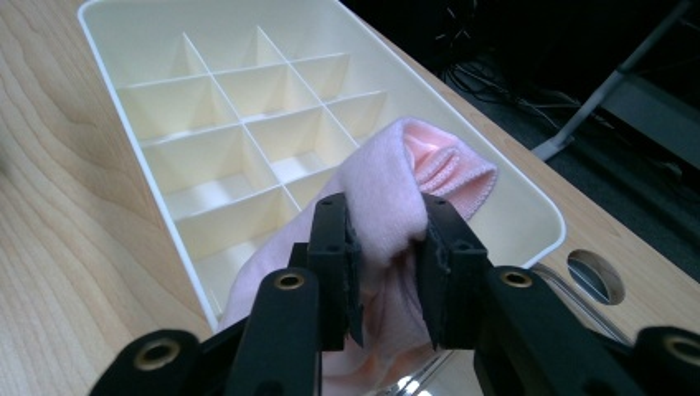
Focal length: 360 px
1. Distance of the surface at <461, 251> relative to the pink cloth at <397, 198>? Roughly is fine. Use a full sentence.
The distance separating the pink cloth at <397, 198> and the surface at <461, 251> is roughly 23 mm.
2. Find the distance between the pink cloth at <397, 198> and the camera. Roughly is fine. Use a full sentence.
The distance between the lens and the pink cloth at <397, 198> is 90 mm.
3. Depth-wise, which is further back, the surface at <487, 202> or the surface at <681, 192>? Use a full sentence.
Of the surface at <487, 202> and the surface at <681, 192>, the one with the larger depth is the surface at <681, 192>.
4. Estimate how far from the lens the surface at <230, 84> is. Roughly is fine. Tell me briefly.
The scene depth at the surface at <230, 84> is 277 mm.
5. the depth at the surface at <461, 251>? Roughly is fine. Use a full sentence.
Along the camera's viewing axis, the surface at <461, 251> is 72 mm out.
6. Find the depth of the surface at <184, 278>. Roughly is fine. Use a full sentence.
The surface at <184, 278> lies at roughly 217 mm from the camera.
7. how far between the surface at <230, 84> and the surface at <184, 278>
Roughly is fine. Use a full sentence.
The estimated distance from the surface at <184, 278> to the surface at <230, 84> is 149 mm.
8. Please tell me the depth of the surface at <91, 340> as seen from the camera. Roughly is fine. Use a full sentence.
The camera is separated from the surface at <91, 340> by 187 mm.
